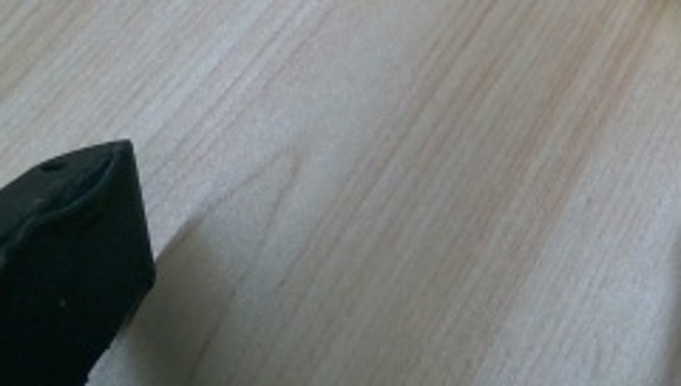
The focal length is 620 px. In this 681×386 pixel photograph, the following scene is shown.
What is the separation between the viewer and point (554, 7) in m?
0.112

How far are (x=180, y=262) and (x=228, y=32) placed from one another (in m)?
0.043

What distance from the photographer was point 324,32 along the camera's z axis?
114 mm

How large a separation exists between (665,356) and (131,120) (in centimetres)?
9.5

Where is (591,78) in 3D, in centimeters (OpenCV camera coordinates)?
(4.5, -2.1, 10.6)

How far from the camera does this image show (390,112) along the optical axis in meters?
0.107

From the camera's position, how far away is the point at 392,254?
3.86 inches

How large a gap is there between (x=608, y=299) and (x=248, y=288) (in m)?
0.056

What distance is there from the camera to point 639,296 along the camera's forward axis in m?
0.092

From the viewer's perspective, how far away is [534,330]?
0.092 m

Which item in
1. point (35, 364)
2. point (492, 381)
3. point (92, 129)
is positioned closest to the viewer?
point (35, 364)

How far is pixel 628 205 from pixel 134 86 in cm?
8.8

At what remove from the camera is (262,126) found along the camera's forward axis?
0.108 m

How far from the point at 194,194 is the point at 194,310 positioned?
0.063 feet

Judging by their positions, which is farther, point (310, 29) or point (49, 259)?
point (310, 29)

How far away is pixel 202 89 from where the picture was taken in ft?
0.367

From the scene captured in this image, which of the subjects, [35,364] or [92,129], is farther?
[92,129]

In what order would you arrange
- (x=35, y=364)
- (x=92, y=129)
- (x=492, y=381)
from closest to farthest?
(x=35, y=364) < (x=492, y=381) < (x=92, y=129)

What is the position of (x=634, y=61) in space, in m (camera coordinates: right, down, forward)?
(0.054, -0.024, 0.107)

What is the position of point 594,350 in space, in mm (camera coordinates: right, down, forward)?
(38, 24, 90)

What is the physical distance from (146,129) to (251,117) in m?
0.018

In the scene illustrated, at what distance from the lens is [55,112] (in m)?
0.113
